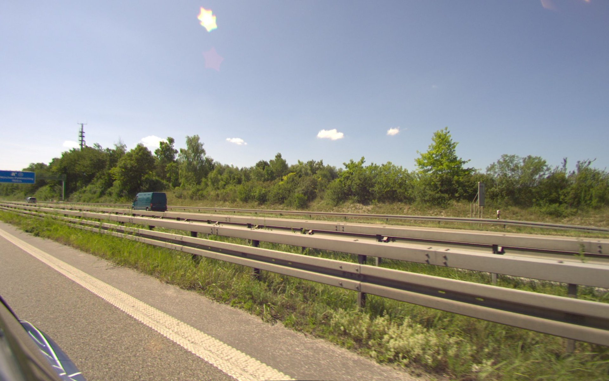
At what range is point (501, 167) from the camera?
26958 mm

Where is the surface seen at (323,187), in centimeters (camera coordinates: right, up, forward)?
(291, 28, 3972)

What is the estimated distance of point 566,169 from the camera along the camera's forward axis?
25769mm

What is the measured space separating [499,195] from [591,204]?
19.1 feet

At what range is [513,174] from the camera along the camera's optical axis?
92.5ft

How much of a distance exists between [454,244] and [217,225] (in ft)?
23.6

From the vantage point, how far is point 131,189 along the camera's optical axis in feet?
239

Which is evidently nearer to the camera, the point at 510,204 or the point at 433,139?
the point at 510,204

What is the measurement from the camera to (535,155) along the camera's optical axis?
26.0 meters

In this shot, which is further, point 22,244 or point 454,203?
point 454,203

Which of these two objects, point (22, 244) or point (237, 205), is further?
point (237, 205)

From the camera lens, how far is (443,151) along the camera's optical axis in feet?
102

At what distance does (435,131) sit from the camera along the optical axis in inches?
1281

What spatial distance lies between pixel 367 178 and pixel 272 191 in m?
13.2

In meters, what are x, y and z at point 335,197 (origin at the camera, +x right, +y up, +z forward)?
(4.22, -0.92, 37.87)

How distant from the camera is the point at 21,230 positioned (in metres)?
13.6

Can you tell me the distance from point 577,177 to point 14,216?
38253 mm

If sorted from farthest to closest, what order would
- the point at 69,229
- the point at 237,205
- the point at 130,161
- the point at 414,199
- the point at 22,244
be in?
1. the point at 130,161
2. the point at 237,205
3. the point at 414,199
4. the point at 69,229
5. the point at 22,244

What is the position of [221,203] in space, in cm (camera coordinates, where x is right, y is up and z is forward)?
(-1314, -232, 5283)

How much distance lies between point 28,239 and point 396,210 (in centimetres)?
2840

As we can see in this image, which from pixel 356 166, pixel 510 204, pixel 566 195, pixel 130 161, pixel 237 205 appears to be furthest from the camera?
pixel 130 161

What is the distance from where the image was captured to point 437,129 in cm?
3204

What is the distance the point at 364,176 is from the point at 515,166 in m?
14.2
